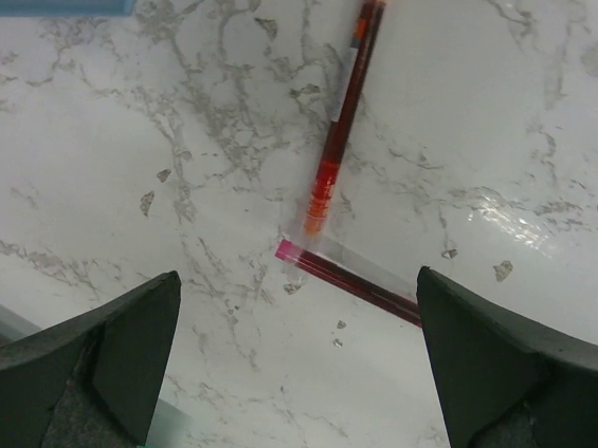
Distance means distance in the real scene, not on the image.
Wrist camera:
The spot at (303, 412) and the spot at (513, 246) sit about 0.162 meters from each other.
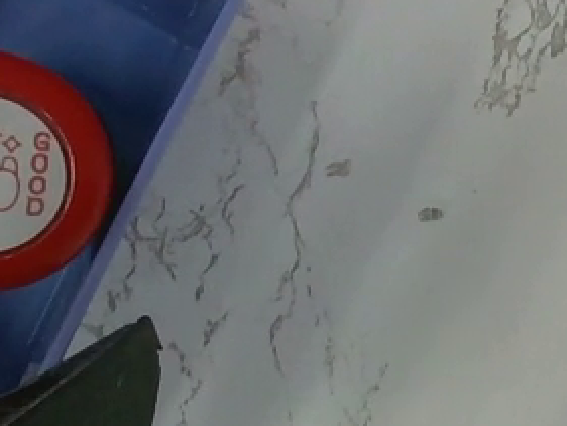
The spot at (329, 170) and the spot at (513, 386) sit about 0.081 meters from each other.
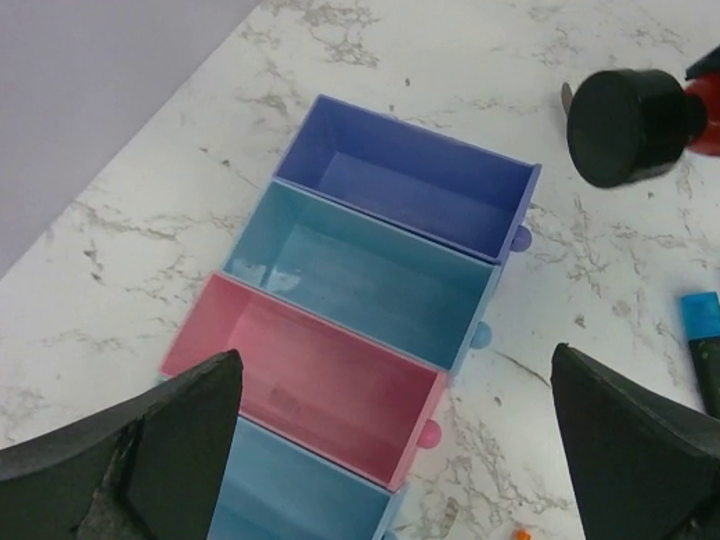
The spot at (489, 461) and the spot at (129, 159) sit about 0.391 meters from each other.
